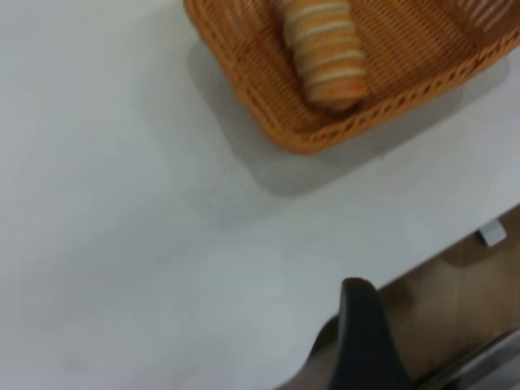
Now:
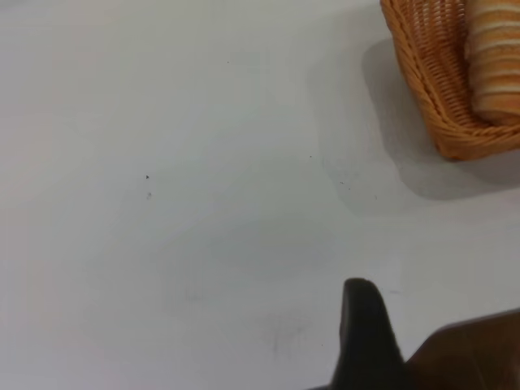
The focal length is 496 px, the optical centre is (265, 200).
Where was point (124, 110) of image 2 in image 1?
out of view
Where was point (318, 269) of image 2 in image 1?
[198, 302]
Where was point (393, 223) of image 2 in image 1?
[259, 232]
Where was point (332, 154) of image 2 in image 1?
[182, 174]
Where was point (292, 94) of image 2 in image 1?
[122, 115]
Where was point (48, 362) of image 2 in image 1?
out of view
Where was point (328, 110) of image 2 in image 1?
[166, 124]
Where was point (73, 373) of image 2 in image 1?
out of view
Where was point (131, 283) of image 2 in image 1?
out of view
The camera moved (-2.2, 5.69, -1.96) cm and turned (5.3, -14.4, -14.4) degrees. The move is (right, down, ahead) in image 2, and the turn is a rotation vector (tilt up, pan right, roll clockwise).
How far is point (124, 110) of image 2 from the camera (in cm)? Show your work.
Same point in image 1: out of view, so can't triangulate
Depth ≈ 51.7 cm
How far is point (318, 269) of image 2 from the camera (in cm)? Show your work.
Same point in image 1: (198, 302)
Lens distortion: small
With the camera's turn undone = (198, 302) rotated by (-5.3, 14.4, 14.4) degrees = (292, 345)
Shift in y = 345 - 269 = 76 px
Pixels from centre = 345 - 200 = 145 px
Depth = (focal length · move down - pixels from centre · move ahead) / shift = (496 · 5.69 - 145 · (-1.96)) / 76 = (2822.24 - (-284.2)) / 76 = 3106.44 / 76 = 40.9 cm
